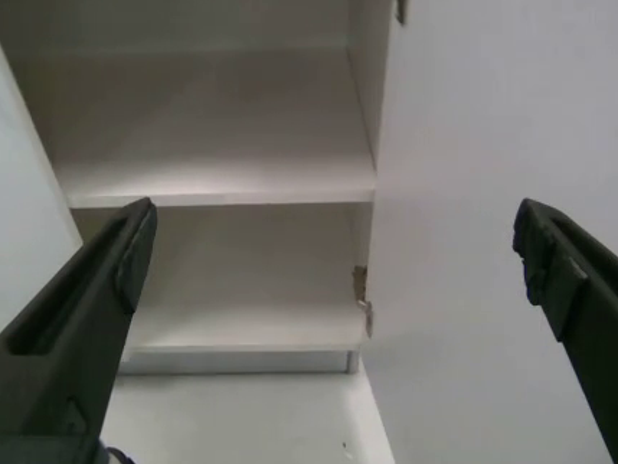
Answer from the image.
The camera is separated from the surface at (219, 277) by 80.7 cm.
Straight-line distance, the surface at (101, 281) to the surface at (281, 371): 75.2 cm.
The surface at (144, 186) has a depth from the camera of 56.0 cm.
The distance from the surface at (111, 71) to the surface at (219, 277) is 40.7 cm.
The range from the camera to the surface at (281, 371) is 80.8 cm.
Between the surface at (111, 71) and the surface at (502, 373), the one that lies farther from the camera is the surface at (111, 71).
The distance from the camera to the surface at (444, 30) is 33.9 cm.
